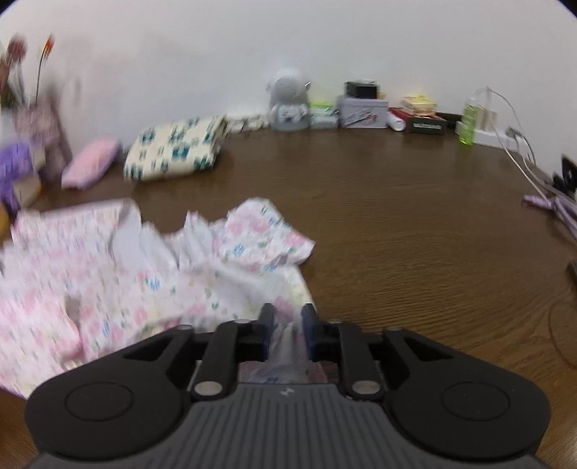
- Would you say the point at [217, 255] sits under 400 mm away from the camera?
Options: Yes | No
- Yes
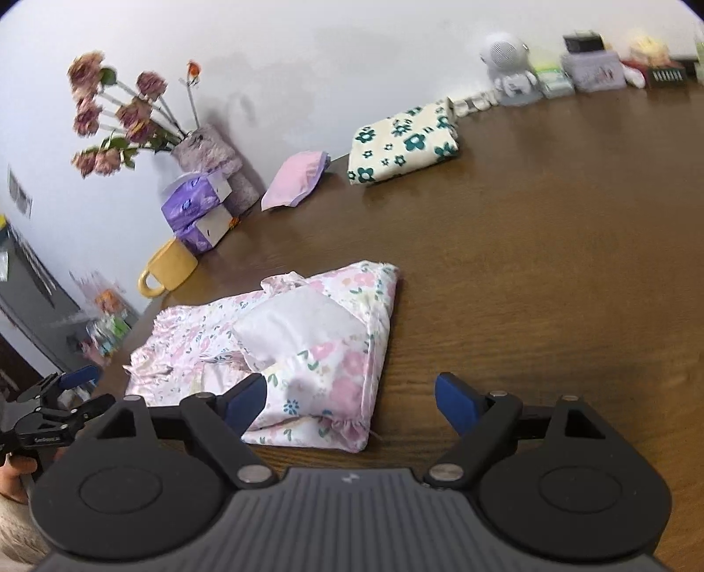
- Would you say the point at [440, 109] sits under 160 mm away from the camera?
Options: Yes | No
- No
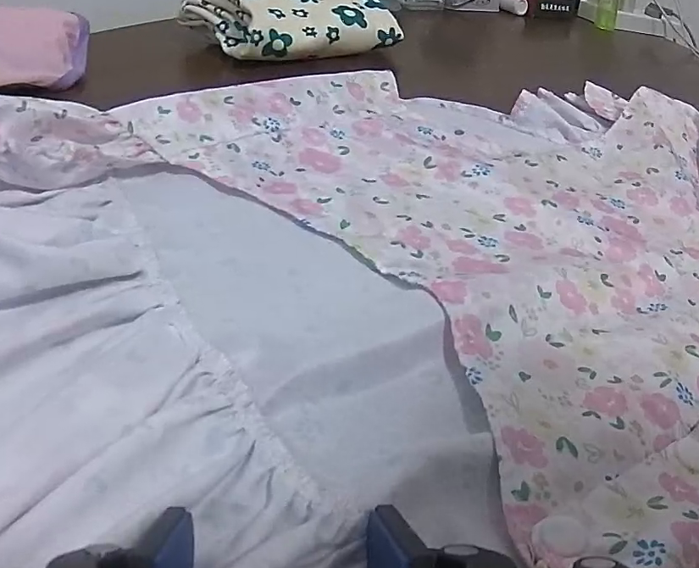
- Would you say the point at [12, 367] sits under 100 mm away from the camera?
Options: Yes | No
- No
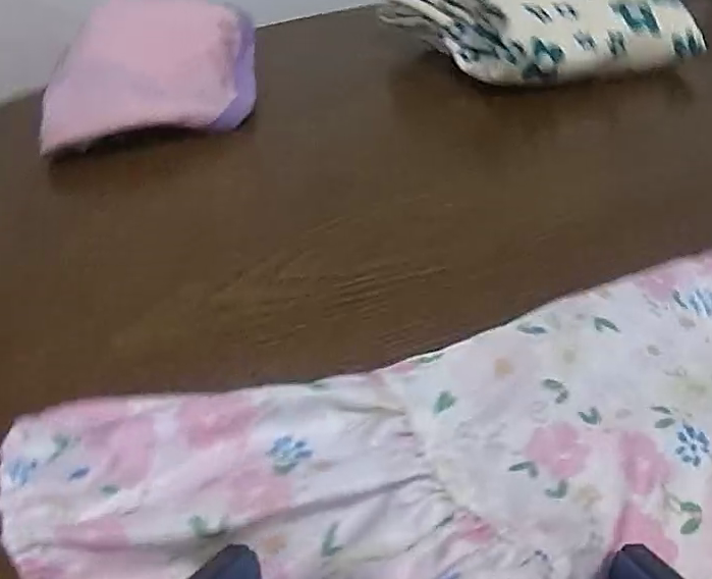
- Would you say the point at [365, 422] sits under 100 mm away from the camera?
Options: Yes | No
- No
